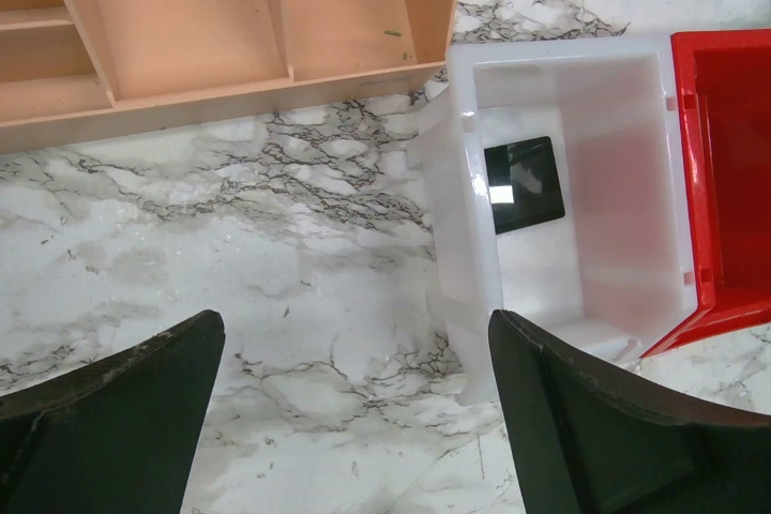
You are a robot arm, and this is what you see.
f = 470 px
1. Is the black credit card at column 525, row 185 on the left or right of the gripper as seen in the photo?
Right
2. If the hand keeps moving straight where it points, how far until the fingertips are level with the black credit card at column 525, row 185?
Roughly 14.5cm
